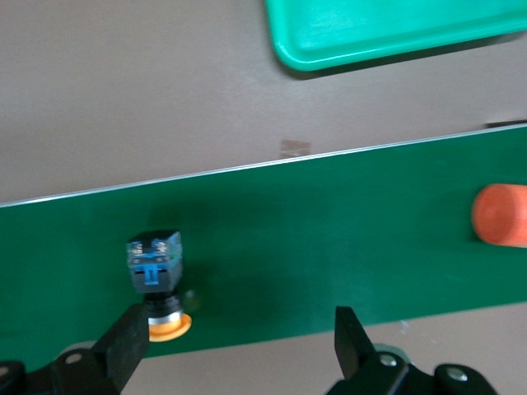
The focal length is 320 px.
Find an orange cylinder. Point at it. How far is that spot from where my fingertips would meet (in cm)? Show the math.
Where the fingertips would meet: at (244, 314), depth ~ 16.4 cm
Orange cylinder: at (500, 205), depth ~ 23.9 cm
Forward = object depth - fingertip depth = 23.9 - 16.4 = 7.5 cm
Right of the fingertips ~ 18.9 cm
Down from the fingertips ~ -5.5 cm
Distance = sqrt(forward**2 + right**2 + down**2) = sqrt(7.5**2 + 18.9**2 + (-5.5)**2) = 21.1 cm
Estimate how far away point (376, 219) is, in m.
0.253
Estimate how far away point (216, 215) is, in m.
0.250
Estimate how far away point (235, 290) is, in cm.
26.2
